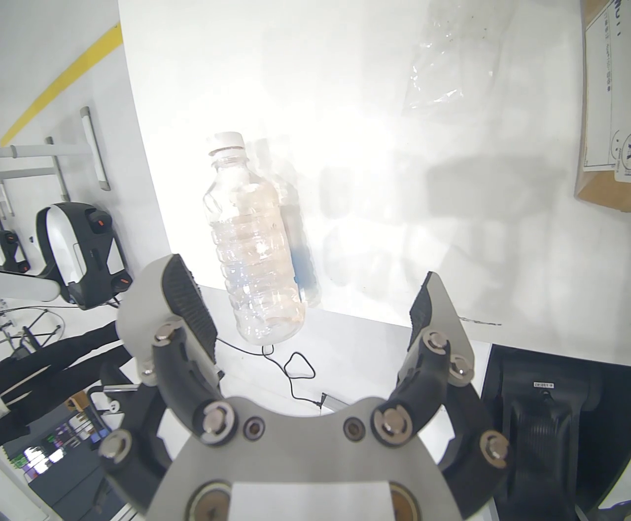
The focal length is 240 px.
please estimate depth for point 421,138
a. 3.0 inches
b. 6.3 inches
b
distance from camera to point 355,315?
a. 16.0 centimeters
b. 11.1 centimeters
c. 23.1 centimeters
c
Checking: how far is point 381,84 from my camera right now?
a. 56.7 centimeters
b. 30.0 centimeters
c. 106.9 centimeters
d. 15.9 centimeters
d
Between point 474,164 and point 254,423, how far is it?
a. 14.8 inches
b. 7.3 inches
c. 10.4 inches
b
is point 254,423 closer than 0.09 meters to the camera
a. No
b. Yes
b
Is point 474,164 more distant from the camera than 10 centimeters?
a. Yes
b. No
a
